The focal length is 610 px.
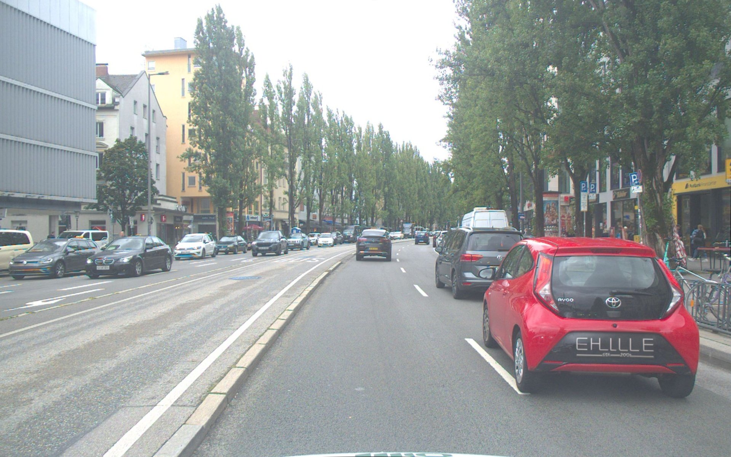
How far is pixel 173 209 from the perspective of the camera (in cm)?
7485

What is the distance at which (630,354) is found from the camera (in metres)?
5.11

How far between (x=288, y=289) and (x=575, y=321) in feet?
32.8

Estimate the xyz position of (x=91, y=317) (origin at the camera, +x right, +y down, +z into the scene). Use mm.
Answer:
(-4616, 1462, 10152)

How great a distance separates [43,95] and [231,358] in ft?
161

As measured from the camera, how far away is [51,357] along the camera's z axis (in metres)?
6.81

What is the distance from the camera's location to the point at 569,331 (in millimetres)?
5407

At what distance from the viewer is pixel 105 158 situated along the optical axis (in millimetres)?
62706

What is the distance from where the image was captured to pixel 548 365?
5.55 meters

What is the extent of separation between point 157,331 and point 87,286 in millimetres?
11655

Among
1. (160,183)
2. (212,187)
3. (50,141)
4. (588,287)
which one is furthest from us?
(160,183)

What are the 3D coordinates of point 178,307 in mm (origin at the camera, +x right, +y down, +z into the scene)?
(-3519, 1438, 11232)

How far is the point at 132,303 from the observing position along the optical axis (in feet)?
39.7

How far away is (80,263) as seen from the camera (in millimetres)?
24640

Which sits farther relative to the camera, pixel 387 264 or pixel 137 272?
pixel 387 264

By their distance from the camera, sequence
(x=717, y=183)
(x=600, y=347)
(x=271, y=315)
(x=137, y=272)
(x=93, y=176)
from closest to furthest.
(x=600, y=347) < (x=271, y=315) < (x=137, y=272) < (x=717, y=183) < (x=93, y=176)

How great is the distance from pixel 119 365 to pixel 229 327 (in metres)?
2.53

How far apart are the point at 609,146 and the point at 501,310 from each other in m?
17.3

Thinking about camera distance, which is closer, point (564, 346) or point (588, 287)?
point (564, 346)

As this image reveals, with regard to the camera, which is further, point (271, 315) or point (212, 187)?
point (212, 187)

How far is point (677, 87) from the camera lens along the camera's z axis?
18.1 meters

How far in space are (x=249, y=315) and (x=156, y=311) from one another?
73.3 inches

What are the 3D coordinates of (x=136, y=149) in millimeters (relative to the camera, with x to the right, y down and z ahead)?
(-24231, -7424, 63325)
